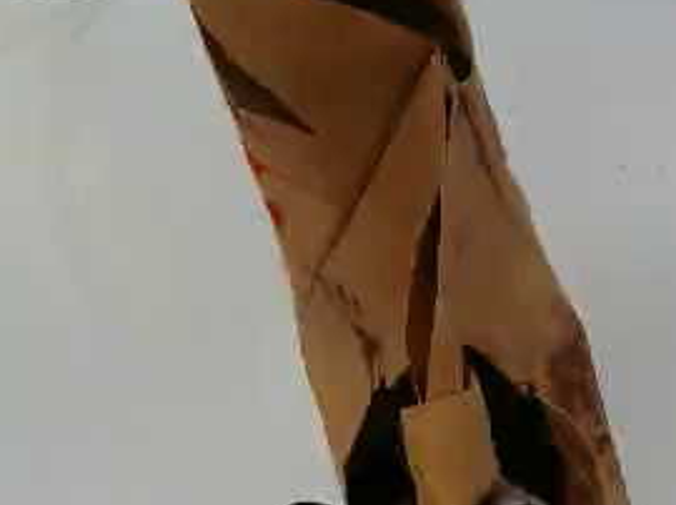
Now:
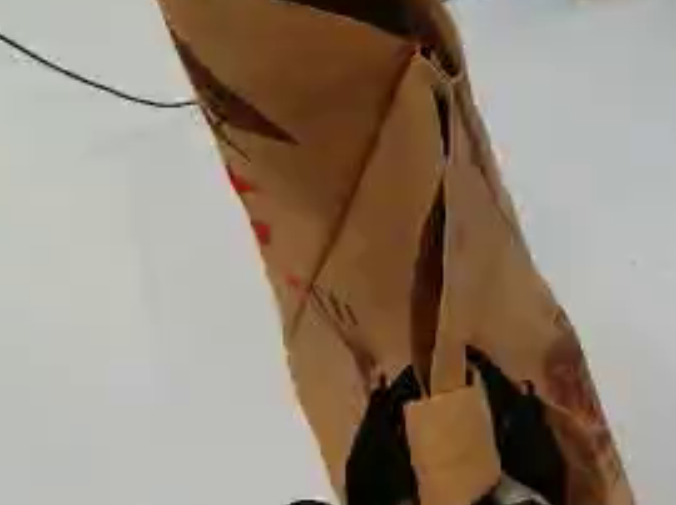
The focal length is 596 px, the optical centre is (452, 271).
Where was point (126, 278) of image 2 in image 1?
[38, 212]
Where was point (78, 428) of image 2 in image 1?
[3, 391]
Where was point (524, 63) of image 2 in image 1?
out of view
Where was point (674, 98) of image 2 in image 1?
out of view
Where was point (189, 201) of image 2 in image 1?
[103, 112]
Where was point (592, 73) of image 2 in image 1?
out of view
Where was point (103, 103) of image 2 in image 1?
out of view
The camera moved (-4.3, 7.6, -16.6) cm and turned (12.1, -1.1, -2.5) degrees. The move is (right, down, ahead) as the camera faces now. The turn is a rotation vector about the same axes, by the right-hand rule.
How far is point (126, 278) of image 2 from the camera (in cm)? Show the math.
In image 1: (38, 212)
Lens distortion: small
Without the rotation = (38, 212) rotated by (-12.1, 1.1, 2.5) degrees = (56, 321)
Shift in x = 56 − 126 = -70 px
Pixels from centre = 56 − 452 = -396 px
Depth = (focal length × move right − pixels from centre × move ahead) / shift = (596 × (-4.3) − (-396) × (-16.6)) / (-70) = (-2562.8 − 6573.6) / (-70) = -9136.4 / (-70) = 130.5 cm
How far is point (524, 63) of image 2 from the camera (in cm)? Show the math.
In image 1: out of view, so can't triangulate
Depth by eye ≈ 177.8 cm
